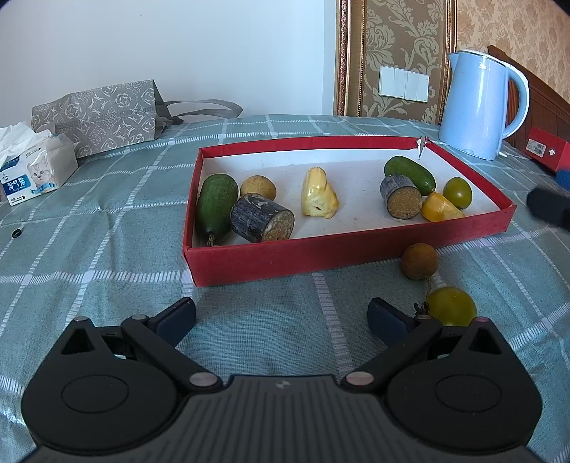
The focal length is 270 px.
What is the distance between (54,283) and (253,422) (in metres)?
0.22

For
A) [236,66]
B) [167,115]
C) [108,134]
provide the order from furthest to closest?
[236,66] > [167,115] > [108,134]

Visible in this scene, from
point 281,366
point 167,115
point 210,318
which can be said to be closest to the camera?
point 281,366

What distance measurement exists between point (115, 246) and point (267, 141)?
20.9 cm

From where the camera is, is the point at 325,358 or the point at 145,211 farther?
the point at 145,211

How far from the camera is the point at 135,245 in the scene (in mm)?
205

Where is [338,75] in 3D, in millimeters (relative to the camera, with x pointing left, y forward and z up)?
(-146, 592, 421)

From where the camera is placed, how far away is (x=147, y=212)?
0.25 metres

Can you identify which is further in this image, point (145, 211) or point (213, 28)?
point (213, 28)

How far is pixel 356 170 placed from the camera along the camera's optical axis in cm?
31.3

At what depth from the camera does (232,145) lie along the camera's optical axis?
30.1 centimetres

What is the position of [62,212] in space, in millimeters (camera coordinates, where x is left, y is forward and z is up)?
(279, 252, 31)

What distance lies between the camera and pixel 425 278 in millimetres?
176

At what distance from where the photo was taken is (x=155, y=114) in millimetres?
414

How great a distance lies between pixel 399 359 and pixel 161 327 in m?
0.09

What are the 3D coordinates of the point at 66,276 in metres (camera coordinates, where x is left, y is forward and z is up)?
(0.182, 0.169, -0.034)

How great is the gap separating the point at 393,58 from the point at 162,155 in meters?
0.66

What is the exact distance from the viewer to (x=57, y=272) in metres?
0.17

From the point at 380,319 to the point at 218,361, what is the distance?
0.09 m

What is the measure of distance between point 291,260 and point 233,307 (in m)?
0.05

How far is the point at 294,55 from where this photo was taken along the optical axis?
0.63 metres

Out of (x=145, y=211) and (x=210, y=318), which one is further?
(x=145, y=211)

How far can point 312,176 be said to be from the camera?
218 mm
